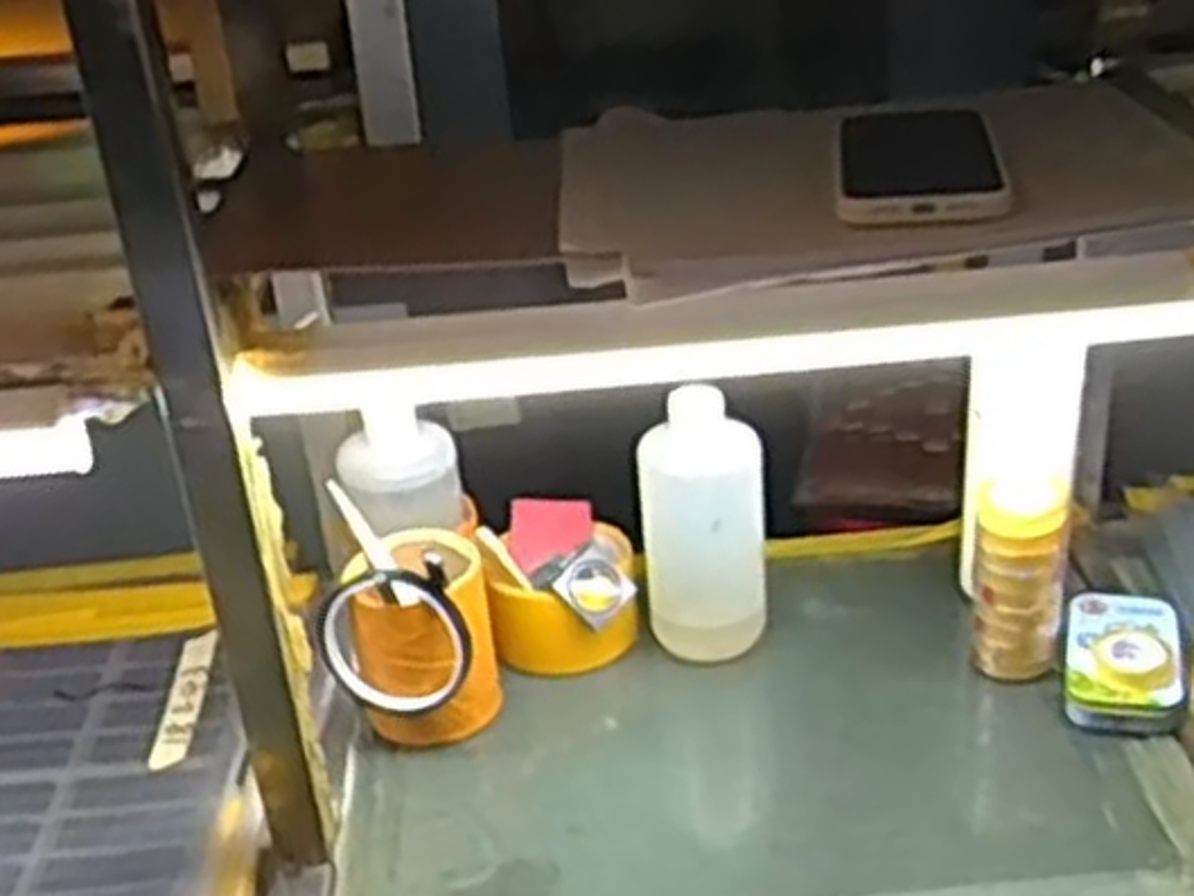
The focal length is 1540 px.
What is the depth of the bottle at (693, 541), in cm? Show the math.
Opposite edges: (695, 383), (710, 664)
Real size ≈ 17.5 cm
Apparent size = √((710 - 695)² + (664 - 383)²) = 281 px
Depth = focal length · real size / apparent size = 1540 · 17.5 / 281 = 95.9 cm
